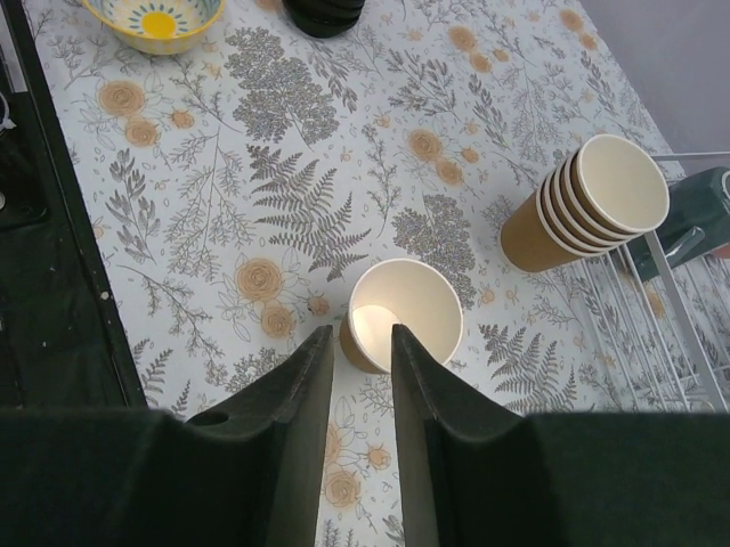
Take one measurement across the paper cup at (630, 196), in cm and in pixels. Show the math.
Actual span: about 8.7 cm
Edges: (581, 147), (658, 224)
Apparent span = sqrt((658 - 581)^2 + (224 - 147)^2) = 109 px
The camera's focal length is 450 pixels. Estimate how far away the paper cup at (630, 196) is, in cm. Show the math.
Distance from the camera = focal length * actual span / apparent span = 450 * 8.7 / 109 = 35.9 cm
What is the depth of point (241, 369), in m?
0.368
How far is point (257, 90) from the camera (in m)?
0.457
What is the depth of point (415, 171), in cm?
47.9
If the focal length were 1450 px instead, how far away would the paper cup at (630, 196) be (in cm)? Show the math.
Distance from the camera = focal length * actual span / apparent span = 1450 * 8.7 / 109 = 115.7 cm
